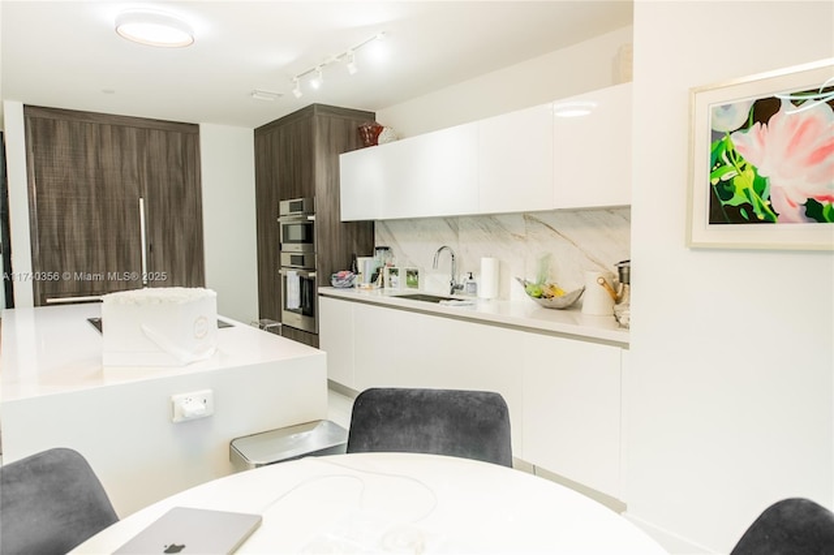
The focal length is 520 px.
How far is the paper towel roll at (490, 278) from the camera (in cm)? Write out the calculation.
Edge pixels: (489, 257), (488, 299)
Actual span ~ 29.3 cm
Span in pixels = sqrt((489 - 488)**2 + (299 - 257)**2) = 42 px
Distance from the camera = focal length * actual span / span in pixels = 520 * 29.3 / 42 = 362.8 cm
